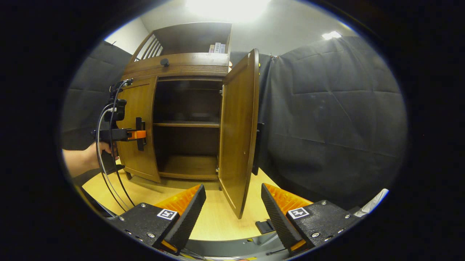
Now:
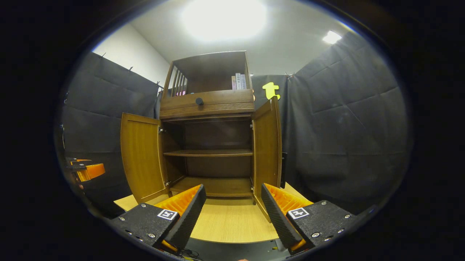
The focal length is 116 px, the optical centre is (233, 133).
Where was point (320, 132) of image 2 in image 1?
[298, 115]
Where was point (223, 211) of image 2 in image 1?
hidden
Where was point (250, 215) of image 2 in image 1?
[216, 203]
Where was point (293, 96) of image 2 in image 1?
[274, 75]
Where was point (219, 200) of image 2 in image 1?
[181, 182]
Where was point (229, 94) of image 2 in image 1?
[201, 56]
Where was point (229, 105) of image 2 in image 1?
[198, 67]
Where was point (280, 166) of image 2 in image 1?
[254, 139]
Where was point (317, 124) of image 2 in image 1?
[296, 106]
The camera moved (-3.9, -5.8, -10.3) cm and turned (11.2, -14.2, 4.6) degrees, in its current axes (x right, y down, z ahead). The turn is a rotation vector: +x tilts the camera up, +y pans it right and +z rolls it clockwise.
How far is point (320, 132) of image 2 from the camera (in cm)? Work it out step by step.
Match in image 1: (298, 115)
Lens distortion: too large to triangulate
Estimated depth: about 76.9 cm
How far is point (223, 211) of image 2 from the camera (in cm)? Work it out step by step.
Match in image 1: hidden, so can't triangulate
Estimated depth: about 51.0 cm
